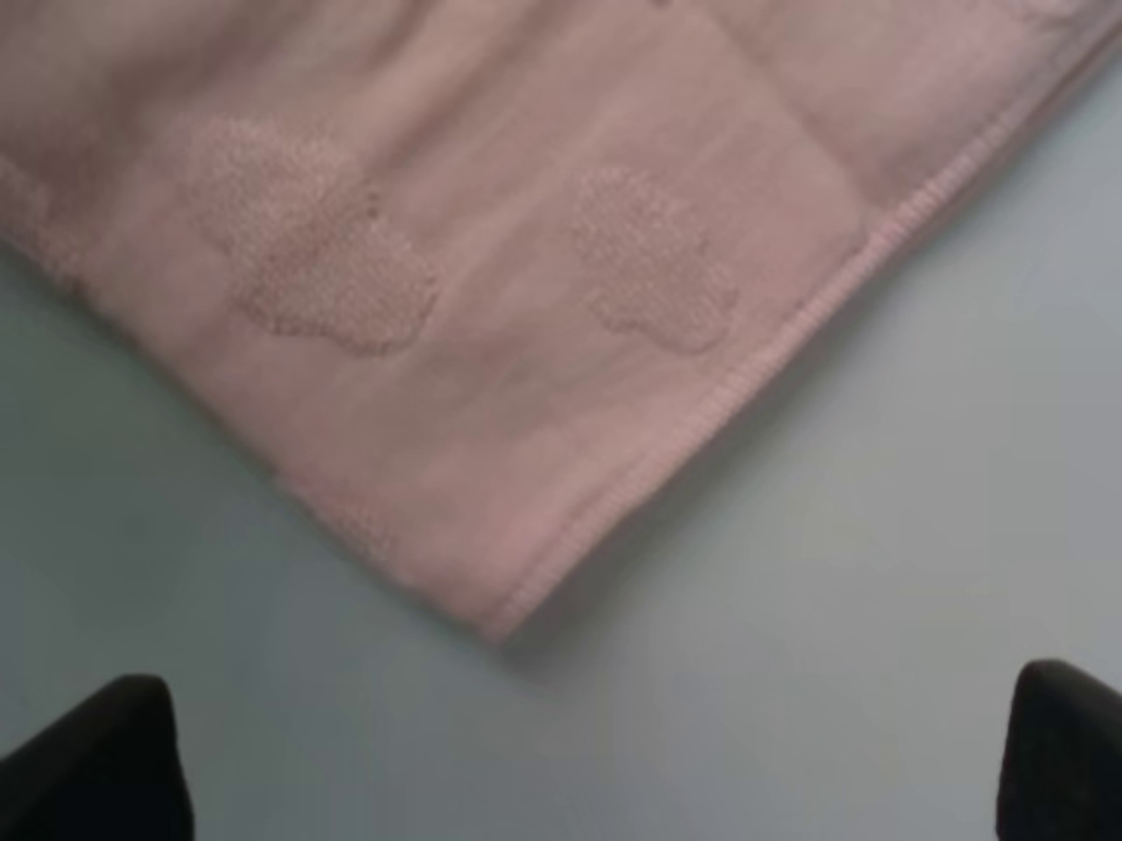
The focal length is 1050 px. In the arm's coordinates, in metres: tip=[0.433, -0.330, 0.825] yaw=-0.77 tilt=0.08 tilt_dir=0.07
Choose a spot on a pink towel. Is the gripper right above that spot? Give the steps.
Pink towel: at (474, 254)
Where the gripper would land: (559, 453)
Gap right in the image: about -0.014 m
Gap up in the image: about 0.035 m
Image right, in the arm's axes = (cos(yaw), sin(yaw)) = (cos(-0.77), sin(-0.77)) = (0.718, -0.696)
Image up, in the arm's axes = (-sin(yaw), cos(yaw)) = (0.696, 0.718)
Move = gap right * image right + gap up * image up = -0.014 * (0.718, -0.696) + 0.035 * (0.696, 0.718) = (0.014, 0.035) m
New position = tip + move = (0.433, -0.330) + (0.014, 0.035) = (0.447, -0.295) m
Distance to move = sqrt(0.014^2 + 0.035^2) = 0.038 m
Lined up (within 0.02 m)? 0.038 >= 0.02, so no
